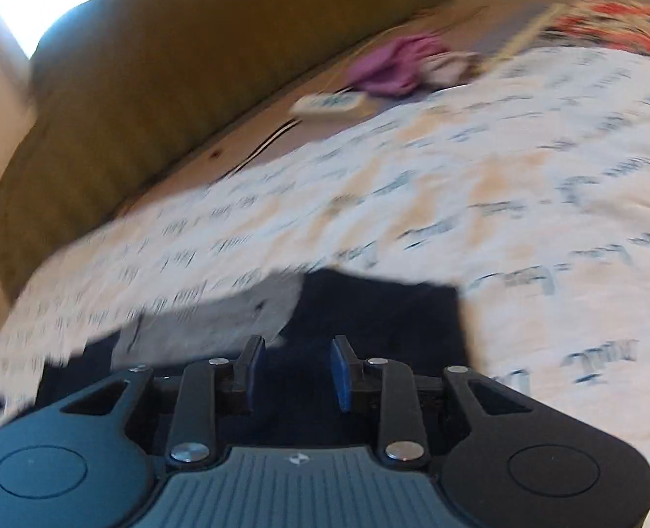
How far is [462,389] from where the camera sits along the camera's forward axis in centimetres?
7.9

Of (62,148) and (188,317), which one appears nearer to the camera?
(188,317)

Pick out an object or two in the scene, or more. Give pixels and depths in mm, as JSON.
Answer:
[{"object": "navy garment", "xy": [381, 318], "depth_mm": 223}]

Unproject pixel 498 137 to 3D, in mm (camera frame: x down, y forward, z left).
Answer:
(-116, 300, -163)

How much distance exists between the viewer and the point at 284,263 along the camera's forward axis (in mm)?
305

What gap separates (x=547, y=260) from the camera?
19.9cm

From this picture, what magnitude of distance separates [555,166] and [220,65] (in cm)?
92.2

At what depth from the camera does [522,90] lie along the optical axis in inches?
13.66

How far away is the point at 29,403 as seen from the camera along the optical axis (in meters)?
0.310

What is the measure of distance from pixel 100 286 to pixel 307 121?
48.4cm

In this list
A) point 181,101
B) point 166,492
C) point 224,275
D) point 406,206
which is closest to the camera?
point 166,492

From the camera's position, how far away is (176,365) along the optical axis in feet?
0.868

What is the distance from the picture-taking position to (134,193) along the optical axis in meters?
0.850

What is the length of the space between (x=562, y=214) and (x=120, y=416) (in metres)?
0.266

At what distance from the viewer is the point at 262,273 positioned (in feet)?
1.016

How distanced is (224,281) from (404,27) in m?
1.267

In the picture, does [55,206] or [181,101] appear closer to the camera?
[55,206]

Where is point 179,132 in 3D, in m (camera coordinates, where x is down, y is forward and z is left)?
(-0.352, 0.877, 0.384)
